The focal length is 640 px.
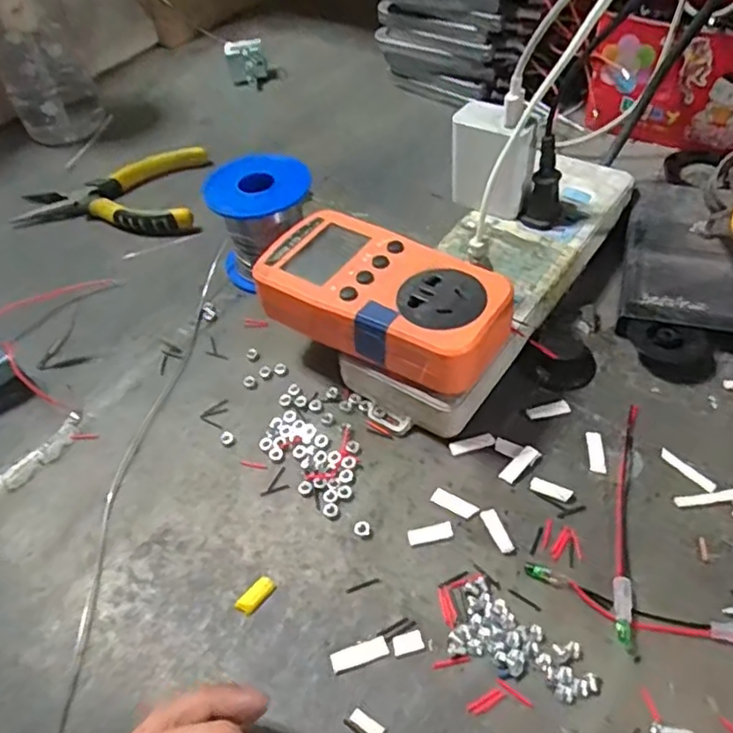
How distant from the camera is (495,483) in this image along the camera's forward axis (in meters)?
0.311

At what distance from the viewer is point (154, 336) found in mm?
404

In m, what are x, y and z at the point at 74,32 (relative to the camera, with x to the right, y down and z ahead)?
(-0.296, -0.339, 0.647)

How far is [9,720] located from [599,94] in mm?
561

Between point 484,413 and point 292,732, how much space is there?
17.3cm

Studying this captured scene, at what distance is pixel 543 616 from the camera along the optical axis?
26.7 centimetres

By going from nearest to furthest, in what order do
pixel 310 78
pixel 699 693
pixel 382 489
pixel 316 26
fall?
1. pixel 699 693
2. pixel 382 489
3. pixel 310 78
4. pixel 316 26

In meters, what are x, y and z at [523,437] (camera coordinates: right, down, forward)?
(0.080, 0.036, 0.327)

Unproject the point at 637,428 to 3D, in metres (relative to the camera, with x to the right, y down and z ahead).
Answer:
(0.139, 0.032, 0.327)

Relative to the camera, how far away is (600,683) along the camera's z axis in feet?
0.813

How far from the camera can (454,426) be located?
318 mm

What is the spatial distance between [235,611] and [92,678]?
64 mm

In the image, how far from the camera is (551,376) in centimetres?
35.3

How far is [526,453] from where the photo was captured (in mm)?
316

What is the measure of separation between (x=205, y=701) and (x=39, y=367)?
0.257 m

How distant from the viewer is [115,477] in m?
0.339

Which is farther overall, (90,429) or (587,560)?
(90,429)

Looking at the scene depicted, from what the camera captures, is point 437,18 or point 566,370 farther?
point 437,18

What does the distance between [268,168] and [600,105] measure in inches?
11.37

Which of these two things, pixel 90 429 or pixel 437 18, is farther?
pixel 437 18

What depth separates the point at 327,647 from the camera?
0.875 ft

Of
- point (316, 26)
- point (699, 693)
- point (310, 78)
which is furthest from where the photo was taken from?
point (316, 26)

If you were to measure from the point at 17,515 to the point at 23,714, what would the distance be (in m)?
0.099
